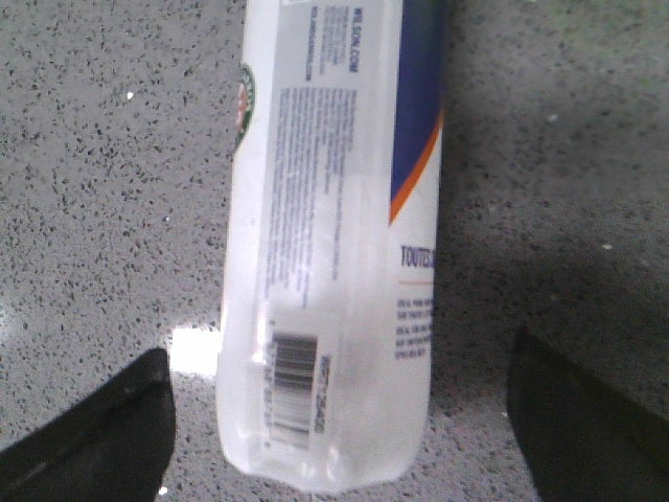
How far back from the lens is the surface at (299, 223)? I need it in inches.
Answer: Somewhere near 5.3 in.
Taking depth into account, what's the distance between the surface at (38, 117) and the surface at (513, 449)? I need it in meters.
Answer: That's roughly 0.268 m.
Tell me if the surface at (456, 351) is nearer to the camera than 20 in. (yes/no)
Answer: Yes.
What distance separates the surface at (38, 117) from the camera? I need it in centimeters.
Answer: It's roughly 25.9 cm from the lens.
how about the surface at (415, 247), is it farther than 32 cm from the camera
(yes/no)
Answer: No.
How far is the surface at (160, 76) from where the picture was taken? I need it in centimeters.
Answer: Around 24.9 cm.
